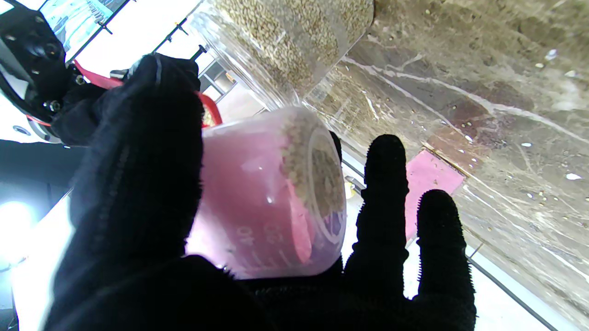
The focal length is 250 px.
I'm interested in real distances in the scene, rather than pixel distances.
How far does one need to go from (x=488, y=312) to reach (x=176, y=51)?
6.220 feet

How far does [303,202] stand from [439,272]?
0.08m

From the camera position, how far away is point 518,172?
0.606ft

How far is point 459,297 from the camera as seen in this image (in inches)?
4.18

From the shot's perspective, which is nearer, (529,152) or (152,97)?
(152,97)

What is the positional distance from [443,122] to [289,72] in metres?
0.14

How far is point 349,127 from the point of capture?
0.41 meters

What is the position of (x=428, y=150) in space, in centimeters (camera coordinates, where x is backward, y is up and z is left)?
(-26.8, 2.0, -13.9)

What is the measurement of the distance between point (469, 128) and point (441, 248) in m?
0.11

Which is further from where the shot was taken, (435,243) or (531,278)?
(531,278)

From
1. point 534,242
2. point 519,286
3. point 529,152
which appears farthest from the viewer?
point 519,286

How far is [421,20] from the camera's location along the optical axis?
0.462ft

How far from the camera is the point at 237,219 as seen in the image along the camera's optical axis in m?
0.09

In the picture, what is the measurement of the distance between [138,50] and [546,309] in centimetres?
212.6

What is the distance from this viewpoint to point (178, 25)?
62.49 inches

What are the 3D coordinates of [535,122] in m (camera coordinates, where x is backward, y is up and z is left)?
(-0.138, 0.026, -0.133)

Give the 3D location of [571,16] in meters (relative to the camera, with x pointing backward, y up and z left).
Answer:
(-0.089, 0.056, -0.100)

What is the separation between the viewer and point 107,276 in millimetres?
49

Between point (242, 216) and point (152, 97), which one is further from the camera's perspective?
point (242, 216)

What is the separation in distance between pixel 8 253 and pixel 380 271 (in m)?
1.53

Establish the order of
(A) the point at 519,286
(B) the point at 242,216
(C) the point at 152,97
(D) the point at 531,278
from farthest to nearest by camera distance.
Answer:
(A) the point at 519,286
(D) the point at 531,278
(B) the point at 242,216
(C) the point at 152,97

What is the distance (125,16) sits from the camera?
158.4cm

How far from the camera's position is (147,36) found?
5.248 feet
